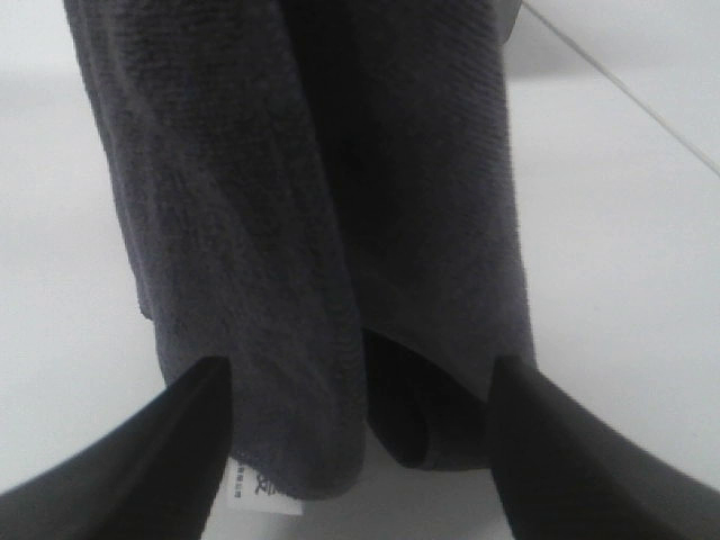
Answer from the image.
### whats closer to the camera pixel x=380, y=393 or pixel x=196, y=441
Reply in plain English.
I'd say pixel x=196, y=441.

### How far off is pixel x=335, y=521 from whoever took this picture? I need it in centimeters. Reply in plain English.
I'd estimate 19.2 cm.

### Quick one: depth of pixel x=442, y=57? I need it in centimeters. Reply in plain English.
About 9.4 cm from the camera.

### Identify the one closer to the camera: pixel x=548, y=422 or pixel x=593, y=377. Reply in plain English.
I'd say pixel x=548, y=422.

